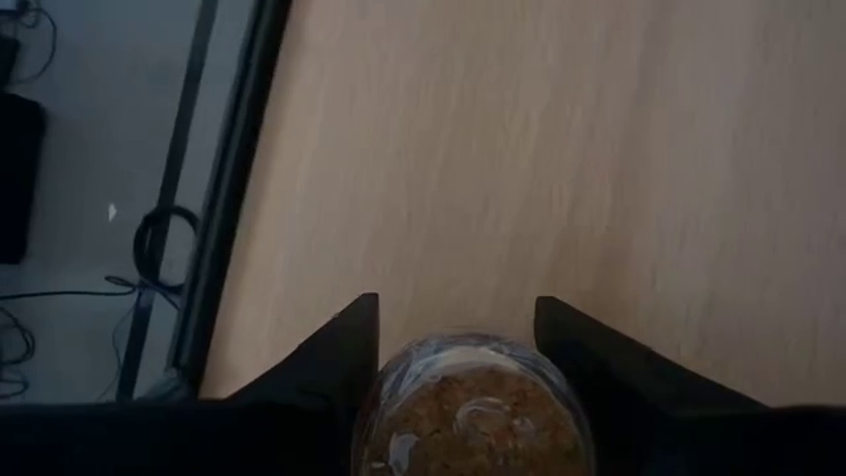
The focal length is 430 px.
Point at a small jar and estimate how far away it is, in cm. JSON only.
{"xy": [475, 413], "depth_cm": 6.6}
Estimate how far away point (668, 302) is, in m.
0.12
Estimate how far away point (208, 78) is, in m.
1.36
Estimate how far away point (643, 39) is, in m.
0.12
